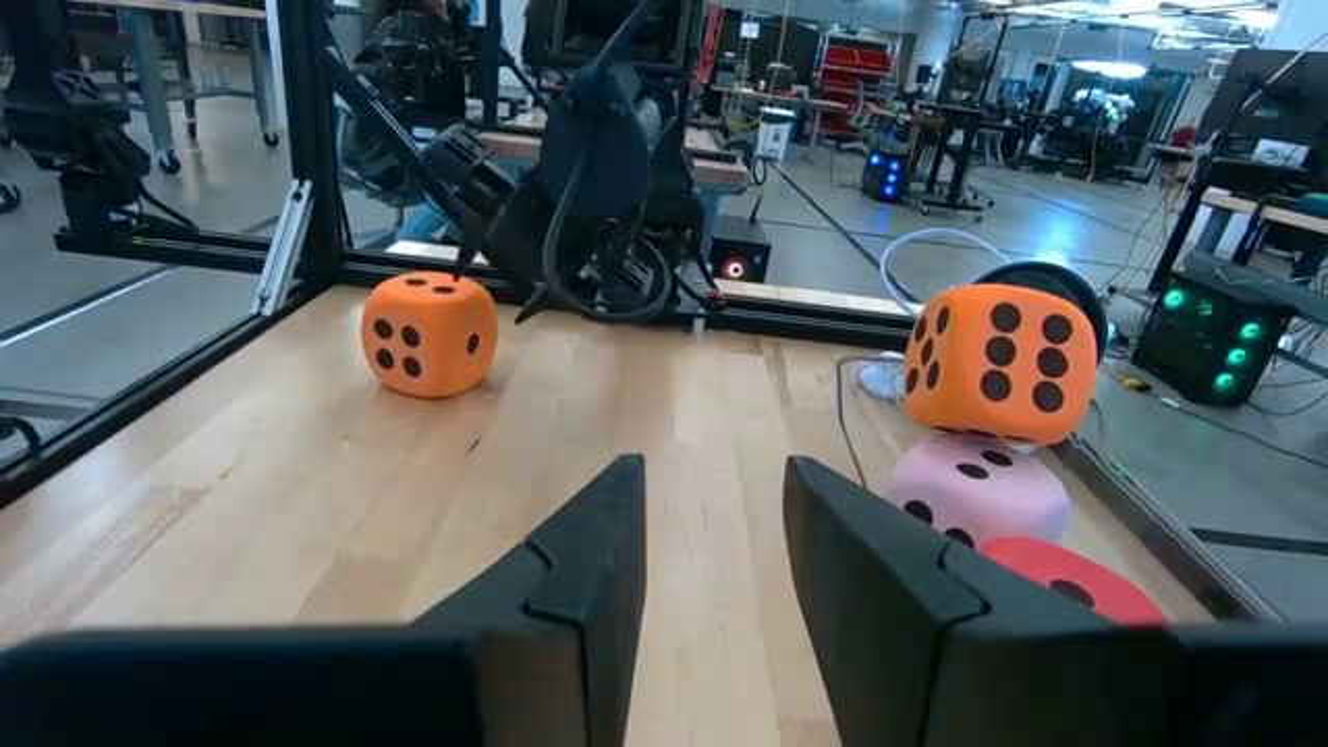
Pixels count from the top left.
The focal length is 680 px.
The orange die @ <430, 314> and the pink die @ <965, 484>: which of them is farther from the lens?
the orange die
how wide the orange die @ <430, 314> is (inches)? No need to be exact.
I'd put it at 4 inches.
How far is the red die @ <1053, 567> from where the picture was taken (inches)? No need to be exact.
The depth is 12 inches.
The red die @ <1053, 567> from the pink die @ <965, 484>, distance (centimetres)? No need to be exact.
I'd say 7 centimetres.
